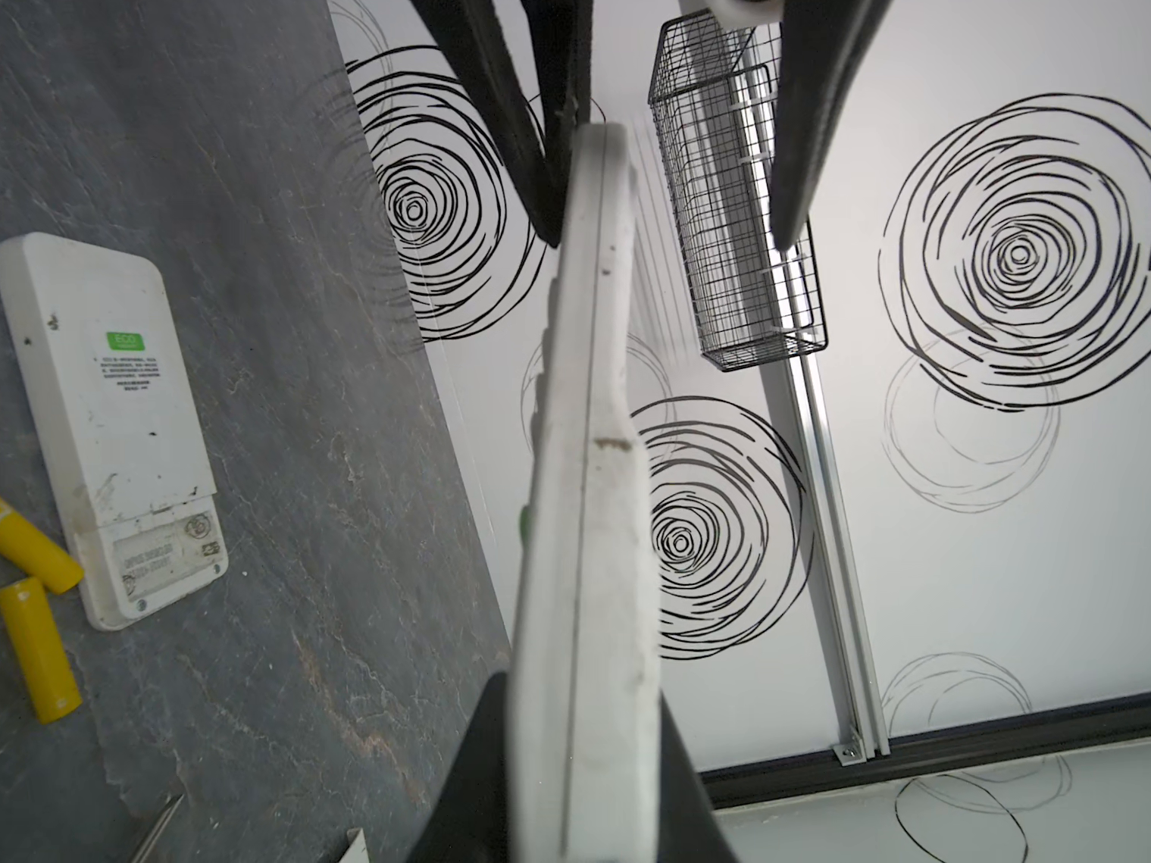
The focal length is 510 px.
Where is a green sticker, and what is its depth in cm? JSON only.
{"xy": [122, 340], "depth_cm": 20.5}
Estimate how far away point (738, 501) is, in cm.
64.0
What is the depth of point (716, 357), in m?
0.597
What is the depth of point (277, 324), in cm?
33.0
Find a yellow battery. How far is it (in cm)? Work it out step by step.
Pixel: (20, 599)
Edge pixels: (16, 582), (62, 716)
Span in the image = √((62 - 16)² + (716 - 582)²) = 142 px
True span ≈ 4.2 cm
Depth = focal length · true span / span in the image = 510 · 4.2 / 142 = 15.1 cm
